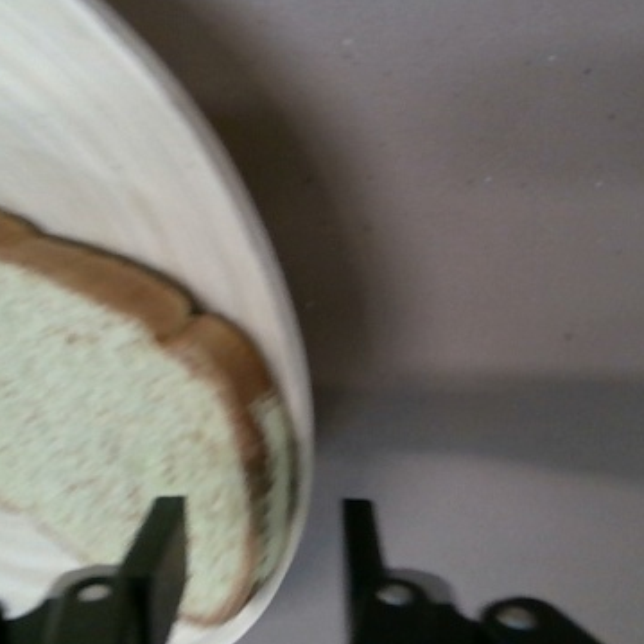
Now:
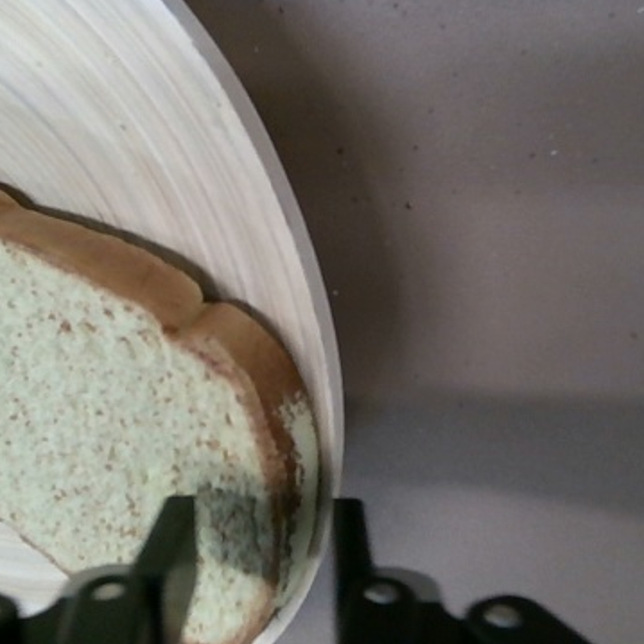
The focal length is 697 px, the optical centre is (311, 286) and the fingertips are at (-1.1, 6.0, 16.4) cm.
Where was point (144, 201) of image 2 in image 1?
[137, 229]
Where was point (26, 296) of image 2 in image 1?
[38, 313]
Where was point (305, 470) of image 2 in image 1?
[278, 455]
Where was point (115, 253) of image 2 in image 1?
[114, 275]
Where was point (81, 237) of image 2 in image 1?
[85, 261]
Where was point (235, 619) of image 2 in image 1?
[222, 591]
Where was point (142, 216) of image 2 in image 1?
[136, 241]
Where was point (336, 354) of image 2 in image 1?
[303, 355]
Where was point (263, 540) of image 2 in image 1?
[243, 517]
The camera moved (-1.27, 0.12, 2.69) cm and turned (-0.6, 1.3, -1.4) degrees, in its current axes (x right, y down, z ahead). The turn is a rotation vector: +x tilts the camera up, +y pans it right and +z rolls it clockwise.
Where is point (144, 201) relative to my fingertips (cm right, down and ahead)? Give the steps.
In image 1: (137, 229)
Lens distortion: small
With the camera's turn undone = (137, 229) rotated by (0.6, -1.3, 1.4) degrees = (121, 217)
Shift in x = 121 - 144 = -23 px
Pixels from centre = 121 - 311 = -190 px
Depth = (focal length · move right - pixels from centre · move ahead) / shift = (697 · (-1.27) - (-190) · 2.69) / (-23) = (-885.19 - (-511.1)) / (-23) = -374.09 / (-23) = 16.3 cm
Right of the camera = (x - centre x) · depth / focal length = (144 - 311) · 16.3 / 697 = -3.9 cm
Down from the camera = (y - centre y) · depth / focal length = (201 - 286) · 16.3 / 697 = -2.0 cm
Offset = (right, down, depth) - fingertips = (-3.9, -2.0, 16.3) - (-1.1, 6.0, 16.4) = (-2.8, -8.0, -0.1) cm
Between the fingers? no
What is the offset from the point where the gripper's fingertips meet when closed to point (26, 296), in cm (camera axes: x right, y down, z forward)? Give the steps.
In image 1: (38, 313)
Lens distortion: small
With the camera's turn undone = (38, 313) rotated by (0.6, -1.3, 1.4) degrees = (19, 299)
Shift in x = 19 - 26 = -7 px, too small to triangulate
Estimated depth ≈ 17.3 cm
Right of the camera = (x - centre x) · depth / focal length = (26 - 311) · 17.3 / 697 = -7.1 cm
Down from the camera = (y - centre y) · depth / focal length = (296 - 286) · 17.3 / 697 = 0.2 cm
Offset = (right, down, depth) - fingertips = (-7.1, 0.2, 17.3) - (-1.1, 6.0, 16.4) = (-6.0, -5.8, 0.9) cm
Between the fingers? no
